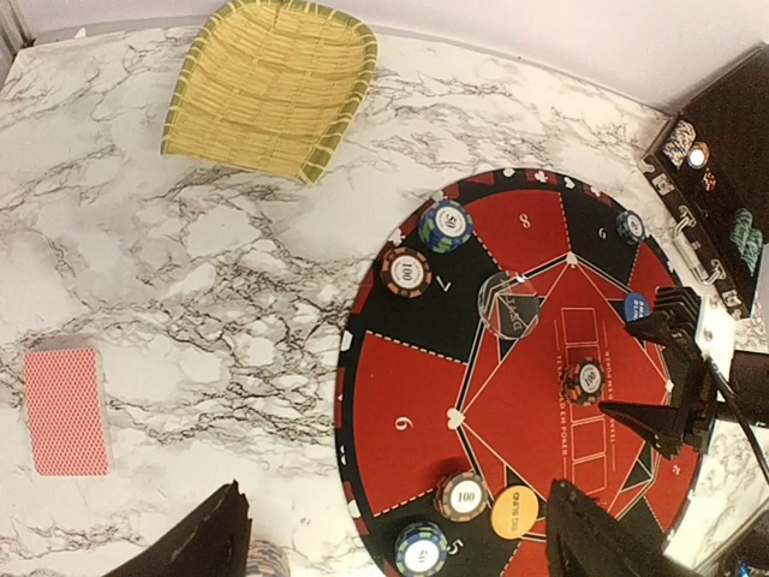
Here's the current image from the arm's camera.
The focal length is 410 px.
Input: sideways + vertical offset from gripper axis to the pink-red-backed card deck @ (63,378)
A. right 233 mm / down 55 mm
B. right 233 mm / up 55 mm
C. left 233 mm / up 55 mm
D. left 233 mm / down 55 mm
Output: D
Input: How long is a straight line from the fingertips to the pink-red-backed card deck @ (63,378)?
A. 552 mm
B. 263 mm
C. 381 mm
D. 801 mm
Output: B
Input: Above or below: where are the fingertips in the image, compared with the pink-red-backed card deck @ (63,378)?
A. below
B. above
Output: A
